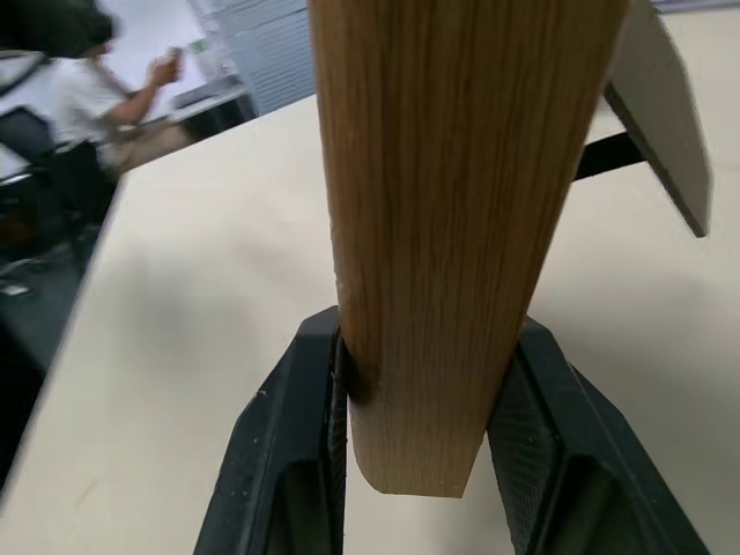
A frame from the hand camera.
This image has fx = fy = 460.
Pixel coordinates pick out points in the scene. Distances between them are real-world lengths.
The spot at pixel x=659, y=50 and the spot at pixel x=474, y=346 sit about 6.3 centimetres from each other.
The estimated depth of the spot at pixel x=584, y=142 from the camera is 5.4 centimetres.
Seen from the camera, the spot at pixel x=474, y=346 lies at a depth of 6.9 centimetres.
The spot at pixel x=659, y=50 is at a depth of 7.9 centimetres.
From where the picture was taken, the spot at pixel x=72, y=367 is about 27.5 centimetres away.
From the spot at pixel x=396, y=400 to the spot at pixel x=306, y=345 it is 2.0 centimetres.
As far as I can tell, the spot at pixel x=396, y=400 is 8.0 centimetres from the camera.
